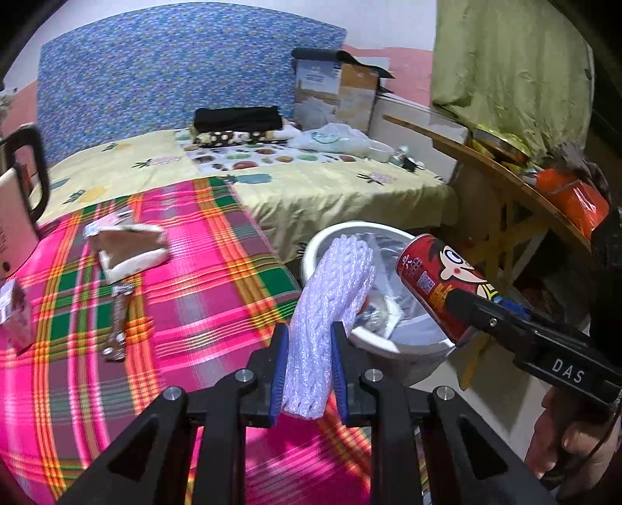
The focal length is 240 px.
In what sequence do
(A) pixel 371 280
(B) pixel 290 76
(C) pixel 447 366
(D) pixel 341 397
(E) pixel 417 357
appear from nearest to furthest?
(D) pixel 341 397 → (A) pixel 371 280 → (E) pixel 417 357 → (C) pixel 447 366 → (B) pixel 290 76

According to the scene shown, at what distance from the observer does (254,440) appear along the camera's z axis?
0.449 feet

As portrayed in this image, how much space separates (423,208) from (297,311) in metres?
0.92

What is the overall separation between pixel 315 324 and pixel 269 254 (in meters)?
0.19

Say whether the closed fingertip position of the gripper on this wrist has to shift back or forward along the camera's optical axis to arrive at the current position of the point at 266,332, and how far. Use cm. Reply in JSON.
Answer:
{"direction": "forward", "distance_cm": 8.1}

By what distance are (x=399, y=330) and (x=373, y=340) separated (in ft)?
0.68

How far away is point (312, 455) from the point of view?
0.14 meters

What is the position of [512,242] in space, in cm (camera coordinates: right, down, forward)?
(56.6, -7.2, 48.2)

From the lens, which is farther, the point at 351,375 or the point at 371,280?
the point at 371,280

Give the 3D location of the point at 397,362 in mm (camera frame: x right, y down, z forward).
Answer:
(90, 95, 217)

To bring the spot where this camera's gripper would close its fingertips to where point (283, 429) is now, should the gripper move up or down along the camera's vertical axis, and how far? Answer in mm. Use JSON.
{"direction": "down", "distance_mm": 84}

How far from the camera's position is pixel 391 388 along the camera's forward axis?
0.224 feet

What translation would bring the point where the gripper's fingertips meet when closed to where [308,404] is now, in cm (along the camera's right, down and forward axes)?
(0.1, 2.5, -3.7)

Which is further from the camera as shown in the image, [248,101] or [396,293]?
[248,101]

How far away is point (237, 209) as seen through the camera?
354 mm

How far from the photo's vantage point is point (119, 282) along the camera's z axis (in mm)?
210

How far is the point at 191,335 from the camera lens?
191 millimetres

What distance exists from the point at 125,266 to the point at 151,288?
47 mm

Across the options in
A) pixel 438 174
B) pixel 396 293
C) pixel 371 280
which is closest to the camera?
pixel 371 280

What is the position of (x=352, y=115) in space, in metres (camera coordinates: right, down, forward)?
(0.239, -0.830, 1.099)

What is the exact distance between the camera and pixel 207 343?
0.624 feet

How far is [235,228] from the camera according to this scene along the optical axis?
0.32 meters

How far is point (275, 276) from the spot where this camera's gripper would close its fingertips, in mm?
142

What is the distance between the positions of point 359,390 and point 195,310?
18.8 cm

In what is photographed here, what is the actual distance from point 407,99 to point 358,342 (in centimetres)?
139.2

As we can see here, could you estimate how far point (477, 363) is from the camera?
637 mm

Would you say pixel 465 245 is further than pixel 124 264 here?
Yes
